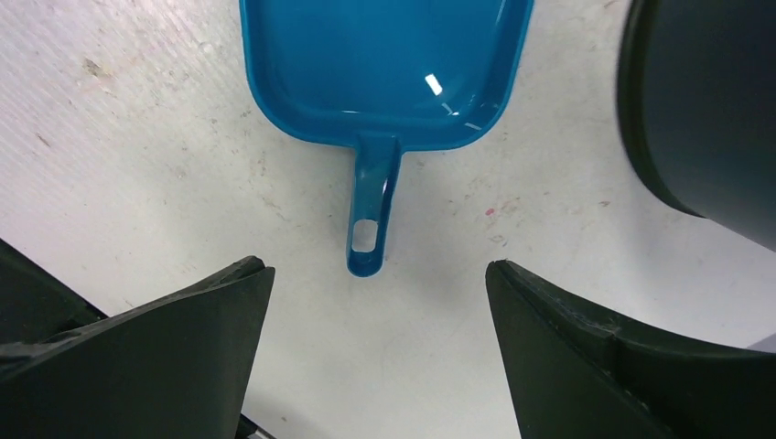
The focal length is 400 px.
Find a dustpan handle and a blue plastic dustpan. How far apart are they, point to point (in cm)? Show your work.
Dustpan handle: at (378, 151), depth ≈ 19.0 cm
Blue plastic dustpan: at (381, 75), depth ≈ 18.6 cm
Gap in the image plane ≈ 3.5 cm
Depth gap = 19.0 - 18.6 = 0.4 cm
Distance = √(gap in the image plane² + depth gap²) = √(3.5² + 0.4²) = 3.5 cm
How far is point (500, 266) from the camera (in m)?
0.14
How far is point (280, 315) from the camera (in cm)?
24.3
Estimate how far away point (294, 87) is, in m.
0.18
